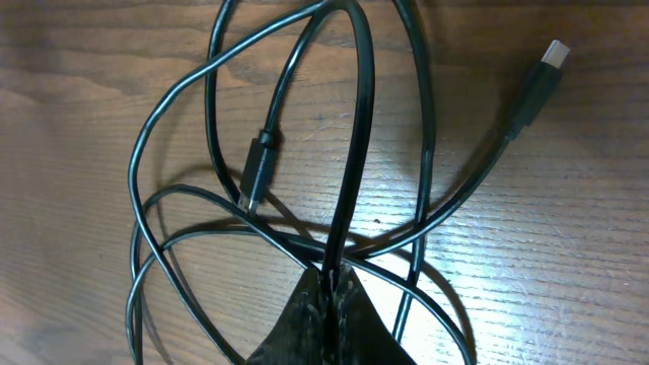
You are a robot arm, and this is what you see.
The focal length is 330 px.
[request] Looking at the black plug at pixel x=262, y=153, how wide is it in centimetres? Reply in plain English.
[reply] That'd be about 1.3 centimetres.
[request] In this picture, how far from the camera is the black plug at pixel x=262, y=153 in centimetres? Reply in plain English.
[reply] Maybe 15.7 centimetres.
